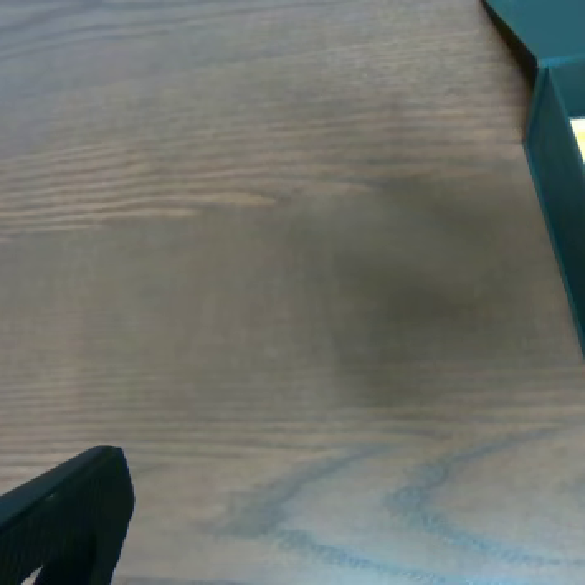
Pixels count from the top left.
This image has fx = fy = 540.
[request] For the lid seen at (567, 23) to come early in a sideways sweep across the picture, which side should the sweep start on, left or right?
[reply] right
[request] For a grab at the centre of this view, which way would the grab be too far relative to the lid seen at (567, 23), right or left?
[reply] left
